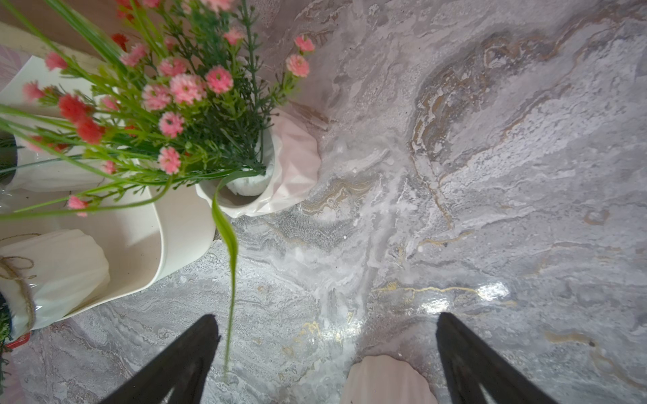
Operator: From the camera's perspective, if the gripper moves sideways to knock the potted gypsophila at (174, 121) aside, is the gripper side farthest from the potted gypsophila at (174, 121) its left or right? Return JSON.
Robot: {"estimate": "right"}
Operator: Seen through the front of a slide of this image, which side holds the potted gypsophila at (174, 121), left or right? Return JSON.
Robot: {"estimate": "left"}
